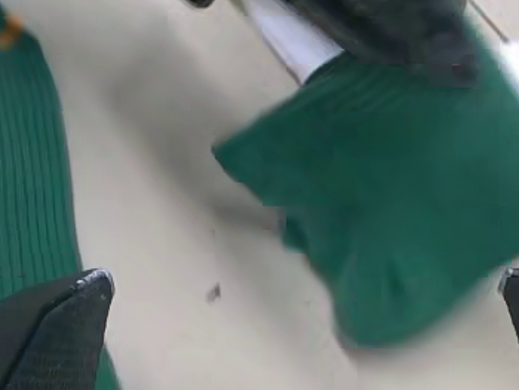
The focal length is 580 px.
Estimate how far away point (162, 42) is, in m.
0.263
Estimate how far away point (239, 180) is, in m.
0.197
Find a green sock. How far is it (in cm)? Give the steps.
Location: (412, 184)
Edge pixels: (326, 67), (479, 278)
Span in the image = √((479 - 326)² + (278 - 67)²) = 261 px
Actual span ≈ 8.0 cm
Distance = focal length × actual span / span in the image = 580 × 8.0 / 261 = 17.8 cm
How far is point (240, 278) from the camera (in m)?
0.211
